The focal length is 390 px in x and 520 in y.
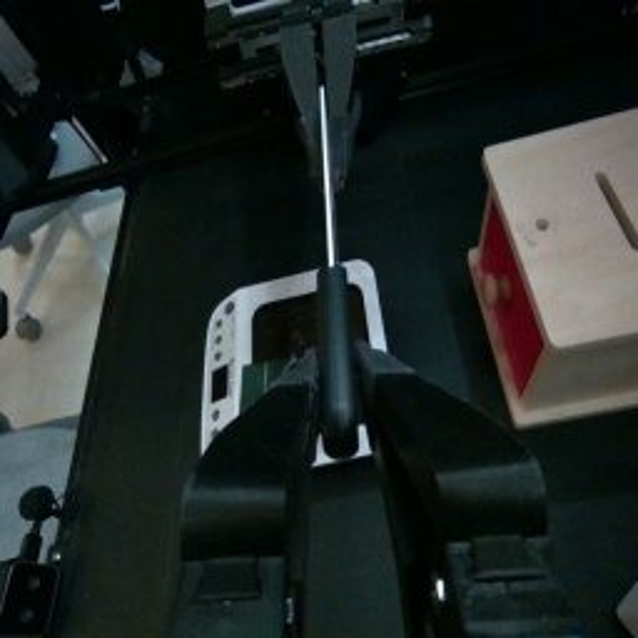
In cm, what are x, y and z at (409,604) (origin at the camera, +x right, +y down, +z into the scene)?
(2.3, 5.5, 9.9)

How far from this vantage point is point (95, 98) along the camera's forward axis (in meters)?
0.685

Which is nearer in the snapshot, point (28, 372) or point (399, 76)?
point (399, 76)

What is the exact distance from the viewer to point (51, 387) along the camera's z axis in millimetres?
1367

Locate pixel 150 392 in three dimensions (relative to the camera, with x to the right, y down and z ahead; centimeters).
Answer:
(-18.5, 6.2, 42.3)

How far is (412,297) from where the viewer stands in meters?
0.417

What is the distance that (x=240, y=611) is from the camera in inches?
2.54

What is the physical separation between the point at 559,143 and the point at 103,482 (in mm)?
482

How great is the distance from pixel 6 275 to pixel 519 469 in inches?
82.42

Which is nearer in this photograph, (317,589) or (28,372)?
(317,589)

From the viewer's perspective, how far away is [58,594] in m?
0.349

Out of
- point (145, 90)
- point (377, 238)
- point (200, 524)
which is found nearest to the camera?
point (200, 524)

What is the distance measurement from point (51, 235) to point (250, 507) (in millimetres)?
1865

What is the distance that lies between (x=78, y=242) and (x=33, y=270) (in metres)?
0.182

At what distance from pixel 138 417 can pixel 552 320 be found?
0.388 m

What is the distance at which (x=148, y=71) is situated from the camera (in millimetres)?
671

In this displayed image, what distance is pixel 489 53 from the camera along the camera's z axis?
55.7cm

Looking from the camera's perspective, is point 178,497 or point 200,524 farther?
point 178,497

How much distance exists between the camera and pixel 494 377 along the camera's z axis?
36.6cm

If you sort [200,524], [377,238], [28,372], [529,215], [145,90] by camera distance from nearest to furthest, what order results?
[200,524] < [529,215] < [377,238] < [145,90] < [28,372]

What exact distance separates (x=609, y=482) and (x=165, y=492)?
387 millimetres

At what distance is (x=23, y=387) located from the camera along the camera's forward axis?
1.387 meters

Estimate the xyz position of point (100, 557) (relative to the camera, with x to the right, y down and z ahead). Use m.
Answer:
(-0.203, 0.166, 0.357)
